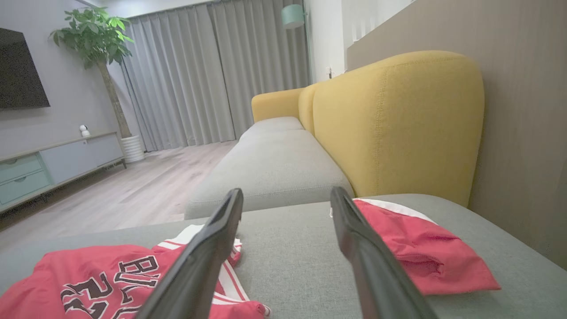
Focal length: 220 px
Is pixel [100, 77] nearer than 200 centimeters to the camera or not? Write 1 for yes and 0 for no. 0
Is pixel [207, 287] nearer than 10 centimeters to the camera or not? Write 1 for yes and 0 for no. 1
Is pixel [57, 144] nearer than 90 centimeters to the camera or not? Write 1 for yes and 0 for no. 0
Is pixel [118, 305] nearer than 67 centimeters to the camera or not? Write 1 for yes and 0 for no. 1
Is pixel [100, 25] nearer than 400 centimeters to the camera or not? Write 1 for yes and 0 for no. 1
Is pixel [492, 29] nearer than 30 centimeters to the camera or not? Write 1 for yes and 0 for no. 0
